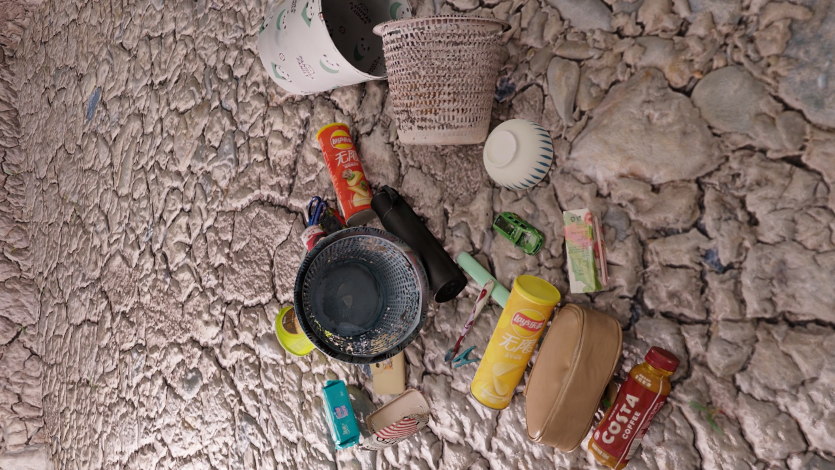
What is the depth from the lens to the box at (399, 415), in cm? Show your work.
Edges: (361, 446), (428, 402)
Real span across the line of sight ≈ 14.7 cm
Apparent span = sqrt((428 - 361)^2 + (446 - 402)^2) = 80 px
Focal length ≈ 600 px
Distance = focal length * real span / apparent span = 600 * 14.7 / 80 = 110.2 cm
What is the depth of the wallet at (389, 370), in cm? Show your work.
Edges: (398, 352), (398, 394)
Real span across the line of sight ≈ 8.0 cm
Apparent span = 394 - 352 = 42 px
Distance = focal length * real span / apparent span = 600 * 8.0 / 42 = 114.3 cm
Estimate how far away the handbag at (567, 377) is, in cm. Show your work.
Edges: (596, 310), (543, 444)
Real span across the line of sight ≈ 20.6 cm
Apparent span = sqrt((596 - 543)^2 + (444 - 310)^2) = 144 px
Distance = focal length * real span / apparent span = 600 * 20.6 / 144 = 85.8 cm
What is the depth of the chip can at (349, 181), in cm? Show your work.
Edges: (330, 123), (363, 225)
Real span across the line of sight ≈ 21.8 cm
Apparent span = sqrt((363 - 330)^2 + (225 - 123)^2) = 107 px
Distance = focal length * real span / apparent span = 600 * 21.8 / 107 = 122.2 cm
